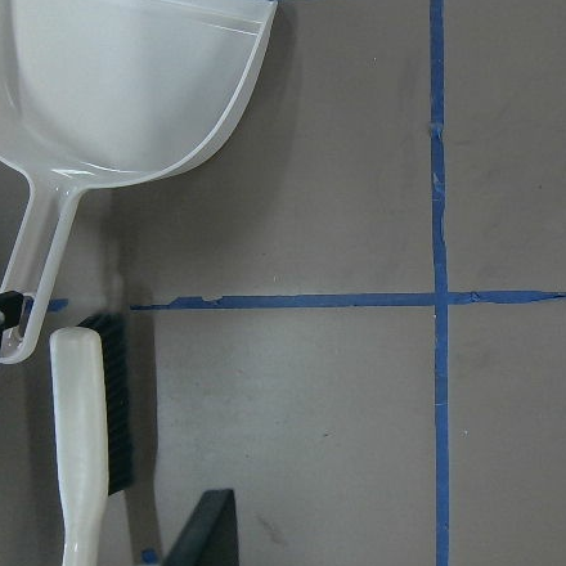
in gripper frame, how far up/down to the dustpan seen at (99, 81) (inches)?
You'd move 7.1 inches up.
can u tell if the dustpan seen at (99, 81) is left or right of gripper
Left for the dustpan seen at (99, 81).
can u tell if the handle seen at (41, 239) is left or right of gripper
Left for the handle seen at (41, 239).
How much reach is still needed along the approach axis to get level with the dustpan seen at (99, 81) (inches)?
Looks like 12.9 inches.
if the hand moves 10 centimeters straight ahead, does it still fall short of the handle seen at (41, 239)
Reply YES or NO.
YES
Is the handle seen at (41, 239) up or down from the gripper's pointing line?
Shift up.
